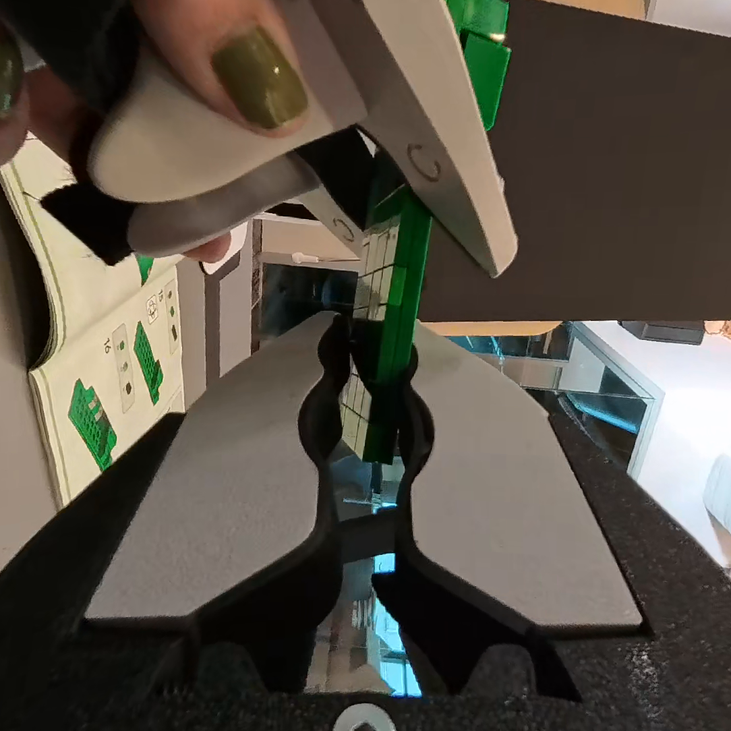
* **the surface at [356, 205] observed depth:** 13.9 centimetres.
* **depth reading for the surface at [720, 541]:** 317.0 centimetres.
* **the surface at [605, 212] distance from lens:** 55.5 centimetres.
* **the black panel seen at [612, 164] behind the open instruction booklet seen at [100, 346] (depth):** 24.1 centimetres.
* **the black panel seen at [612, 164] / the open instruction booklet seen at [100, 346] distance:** 49.5 centimetres.
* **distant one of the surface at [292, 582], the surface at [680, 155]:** The surface at [680, 155].
